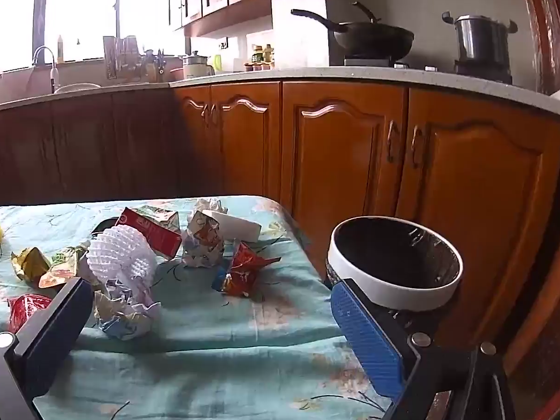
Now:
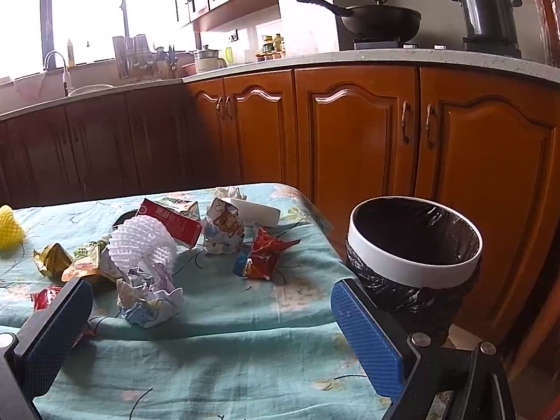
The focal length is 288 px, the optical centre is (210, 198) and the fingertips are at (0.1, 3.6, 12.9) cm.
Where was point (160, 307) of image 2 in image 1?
[138, 321]
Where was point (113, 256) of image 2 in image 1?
[91, 266]
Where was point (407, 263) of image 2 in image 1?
[386, 285]
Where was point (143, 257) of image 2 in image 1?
[122, 269]
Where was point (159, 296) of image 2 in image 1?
[138, 310]
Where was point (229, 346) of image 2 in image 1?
[207, 362]
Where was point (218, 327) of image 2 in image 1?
[195, 343]
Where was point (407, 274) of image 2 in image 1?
[385, 296]
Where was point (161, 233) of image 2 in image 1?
[141, 244]
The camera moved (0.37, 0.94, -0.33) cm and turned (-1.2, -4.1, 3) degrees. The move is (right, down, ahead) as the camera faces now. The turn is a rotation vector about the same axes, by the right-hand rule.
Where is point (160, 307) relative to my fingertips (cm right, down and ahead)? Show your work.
Match in image 1: (138, 321)
Lens distortion: too large to triangulate
Estimated depth ≈ 23.7 cm
Right of the camera ≈ -4.4 cm
Down from the camera ≈ 9.6 cm
Offset = (right, down, depth) - fingertips = (-4.4, 9.6, 23.7) - (0.1, 3.6, 12.9) = (-4.5, 6.0, 10.8) cm
Between the fingers? no
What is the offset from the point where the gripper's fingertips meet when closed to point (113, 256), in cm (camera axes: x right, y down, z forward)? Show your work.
Match in image 1: (91, 266)
Lens distortion: too large to triangulate
Estimated depth ≈ 29.9 cm
Right of the camera ≈ -10.8 cm
Down from the camera ≈ 6.5 cm
Offset = (right, down, depth) - fingertips = (-10.8, 6.5, 29.9) - (0.1, 3.6, 12.9) = (-10.9, 2.9, 17.0) cm
Between the fingers? no
